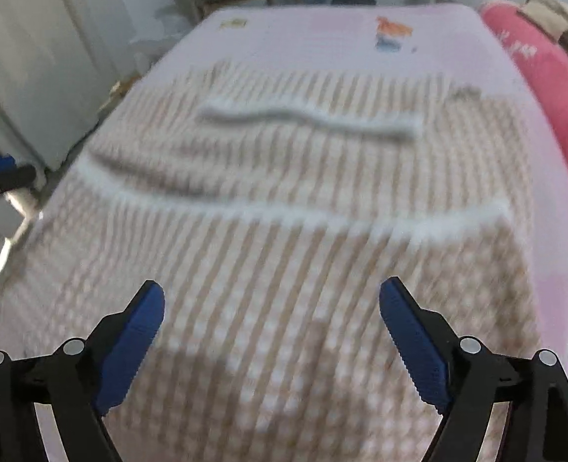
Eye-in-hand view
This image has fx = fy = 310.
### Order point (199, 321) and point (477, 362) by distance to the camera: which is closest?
I'd say point (477, 362).

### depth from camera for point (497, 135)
Around 20.5 centimeters.

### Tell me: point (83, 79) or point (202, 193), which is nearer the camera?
That would be point (202, 193).

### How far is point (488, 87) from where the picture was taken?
I'd say 27.0 centimeters.

